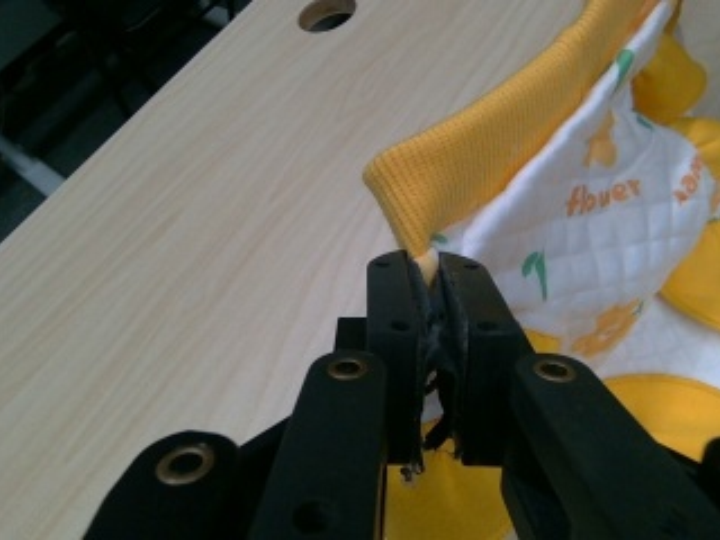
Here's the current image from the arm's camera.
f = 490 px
<question>The spot at pixel (x=34, y=100) vs the quilted garment at pixel (x=628, y=214): is the first one nearer the camera? Reply YES or NO.</question>
<answer>NO</answer>
<question>The spot at pixel (x=376, y=363) or the spot at pixel (x=111, y=399), farther from camera?</question>
<answer>the spot at pixel (x=111, y=399)</answer>
<question>What's the depth of the spot at pixel (x=325, y=255) in this frame? [m]</question>
<answer>0.277 m</answer>
